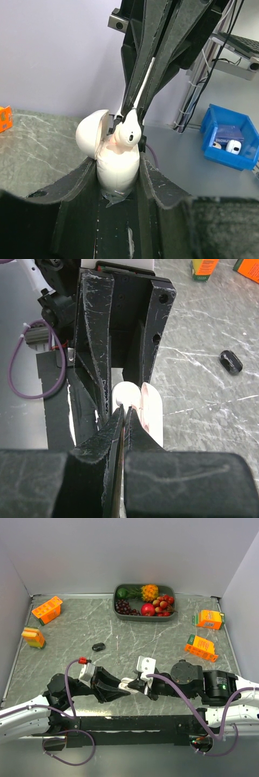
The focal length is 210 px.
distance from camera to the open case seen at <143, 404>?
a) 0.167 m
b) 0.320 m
a) 0.167 m
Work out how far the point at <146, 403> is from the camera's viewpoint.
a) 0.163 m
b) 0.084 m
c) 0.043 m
a) 0.163 m
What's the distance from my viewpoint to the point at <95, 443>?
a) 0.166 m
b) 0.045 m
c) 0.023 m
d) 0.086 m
d) 0.086 m
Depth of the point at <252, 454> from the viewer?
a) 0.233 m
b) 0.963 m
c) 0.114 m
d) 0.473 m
d) 0.473 m
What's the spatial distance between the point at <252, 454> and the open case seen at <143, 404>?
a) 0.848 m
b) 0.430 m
b) 0.430 m
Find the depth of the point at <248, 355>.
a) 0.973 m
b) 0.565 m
b) 0.565 m
